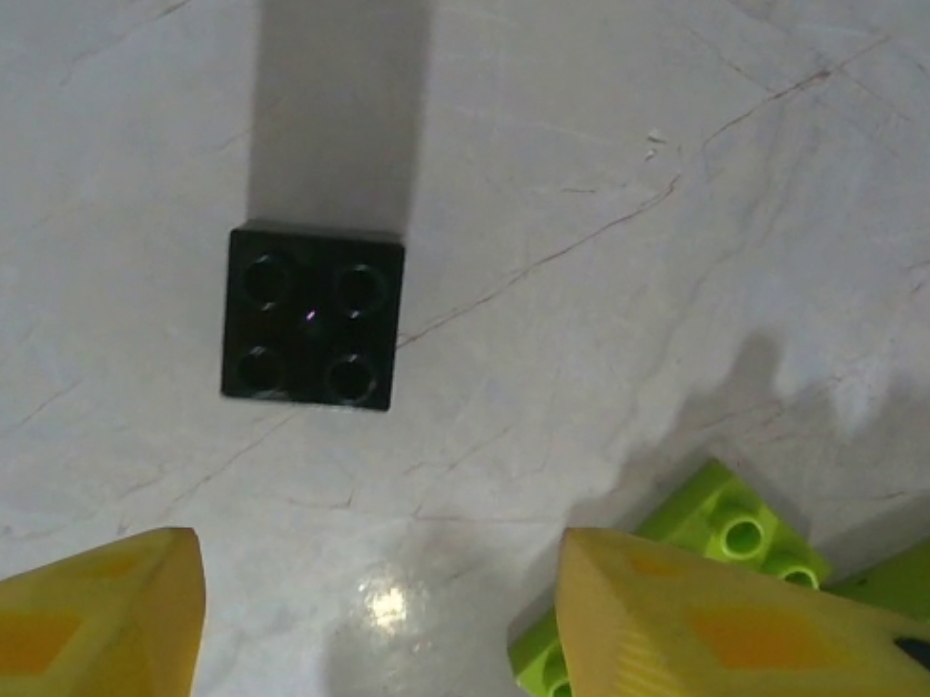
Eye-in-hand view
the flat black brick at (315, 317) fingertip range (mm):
51
